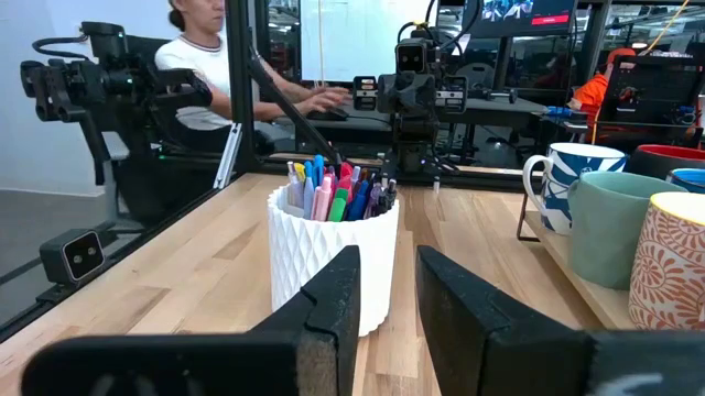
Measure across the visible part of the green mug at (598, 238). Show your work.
Actual size ≈ 12.5 cm
Edges: (578, 274), (636, 175)
Size in the image = √((636 - 578)² + (274 - 175)²) = 115 px
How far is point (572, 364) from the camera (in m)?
0.041
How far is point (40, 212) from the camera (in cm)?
247.9
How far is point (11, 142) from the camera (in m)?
2.558
